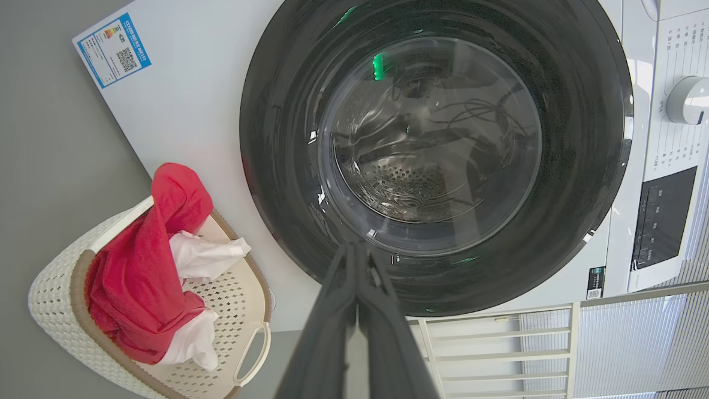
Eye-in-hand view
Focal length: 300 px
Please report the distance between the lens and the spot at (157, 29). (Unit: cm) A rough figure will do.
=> Approximately 36 centimeters
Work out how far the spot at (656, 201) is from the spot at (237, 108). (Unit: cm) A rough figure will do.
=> Approximately 55 centimeters
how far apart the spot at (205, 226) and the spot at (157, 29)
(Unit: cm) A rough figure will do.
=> Approximately 27 centimeters
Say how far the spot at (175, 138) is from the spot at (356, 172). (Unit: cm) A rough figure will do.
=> Approximately 27 centimeters
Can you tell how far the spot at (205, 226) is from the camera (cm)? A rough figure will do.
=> Approximately 44 centimeters
